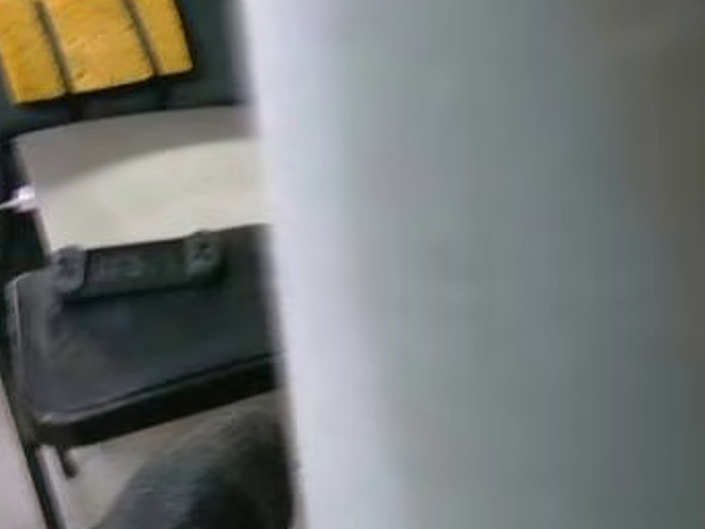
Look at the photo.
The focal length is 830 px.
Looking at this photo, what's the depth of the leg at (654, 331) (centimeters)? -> 6.2 centimeters
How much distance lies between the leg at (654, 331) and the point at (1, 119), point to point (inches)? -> 38.4 inches
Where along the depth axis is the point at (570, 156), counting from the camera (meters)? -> 0.067 meters
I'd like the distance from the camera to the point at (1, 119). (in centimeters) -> 93.8 centimeters
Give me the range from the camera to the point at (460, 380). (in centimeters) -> 6.5 centimeters
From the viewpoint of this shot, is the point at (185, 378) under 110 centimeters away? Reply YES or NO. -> YES
